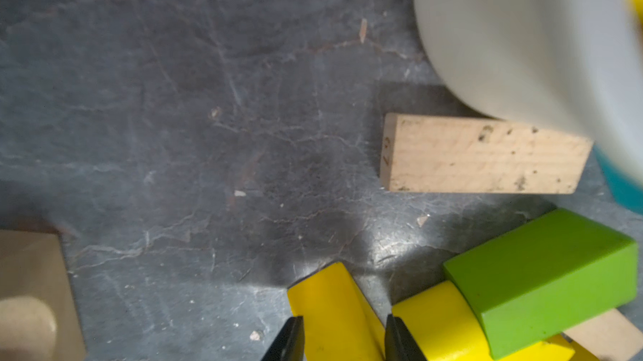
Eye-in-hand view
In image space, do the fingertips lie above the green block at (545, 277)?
nope

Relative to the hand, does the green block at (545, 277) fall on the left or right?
right

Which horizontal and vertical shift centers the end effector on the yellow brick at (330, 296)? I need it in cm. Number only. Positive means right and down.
(-0.5, -0.9)

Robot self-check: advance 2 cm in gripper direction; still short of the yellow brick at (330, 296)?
nope

